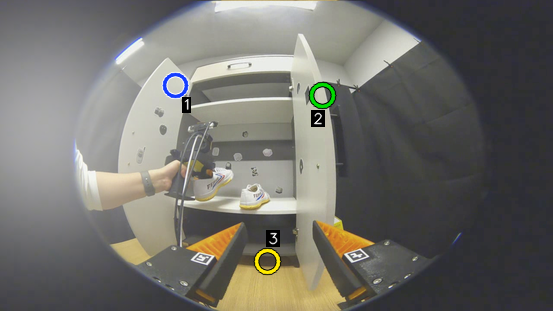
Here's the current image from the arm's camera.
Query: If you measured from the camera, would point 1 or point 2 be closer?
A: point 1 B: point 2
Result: B
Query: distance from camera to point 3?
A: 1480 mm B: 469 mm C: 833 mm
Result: B
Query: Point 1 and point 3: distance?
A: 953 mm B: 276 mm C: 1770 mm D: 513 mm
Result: A
